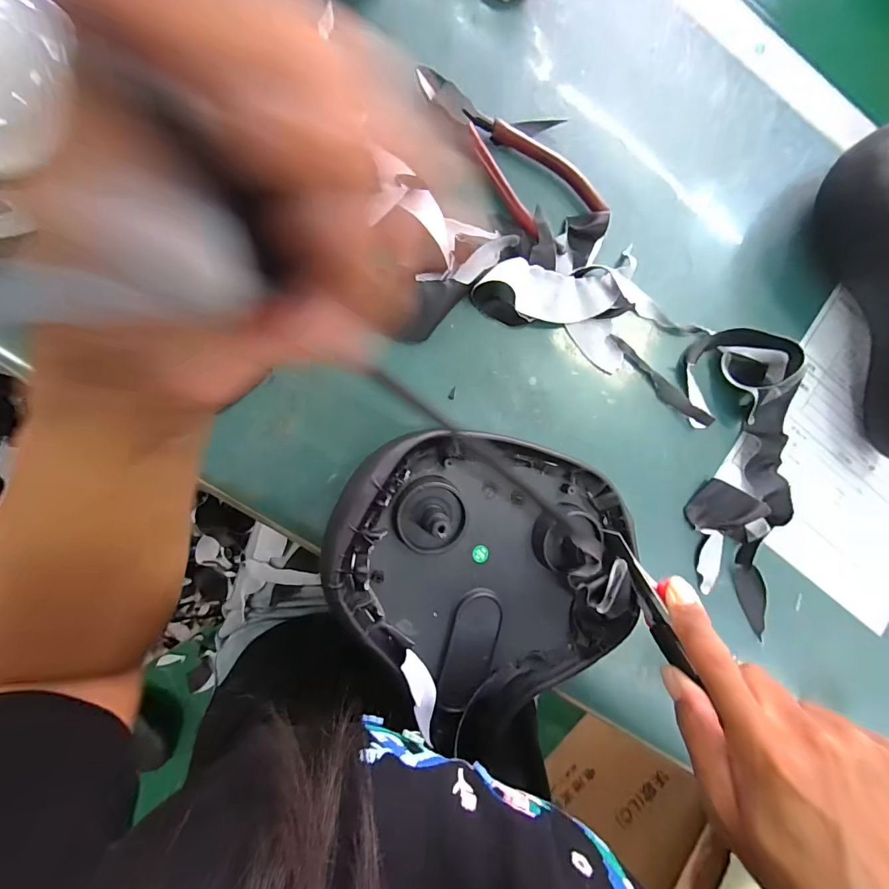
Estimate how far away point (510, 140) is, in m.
0.29
